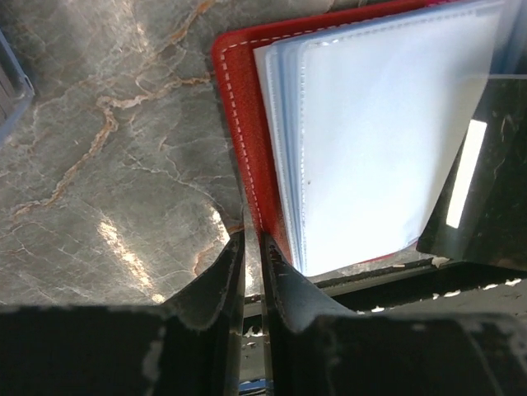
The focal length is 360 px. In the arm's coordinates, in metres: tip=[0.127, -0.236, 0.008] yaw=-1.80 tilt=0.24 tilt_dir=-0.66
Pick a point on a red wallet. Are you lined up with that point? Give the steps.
Red wallet: pixel (235, 44)
Where the gripper would land: (251, 239)
Gap right in the picture ~ -0.004 m
Gap up in the picture ~ 0.079 m
Picture right, in the arm's axes = (cos(yaw), sin(yaw)) = (cos(-1.80), sin(-1.80)) = (-0.227, -0.974)
Picture up, in the arm's axes = (-sin(yaw), cos(yaw)) = (0.974, -0.227)
Move = gap right * picture right + gap up * picture up = -0.004 * (-0.227, -0.974) + 0.079 * (0.974, -0.227) = (0.078, -0.014) m
Target = tip + move = (0.127, -0.236) + (0.078, -0.014) = (0.205, -0.250) m
Length of the move = sqrt(0.078**2 + (-0.014)**2) = 0.079 m
Lined up (within 0.02 m)? 0.079 >= 0.02, so no
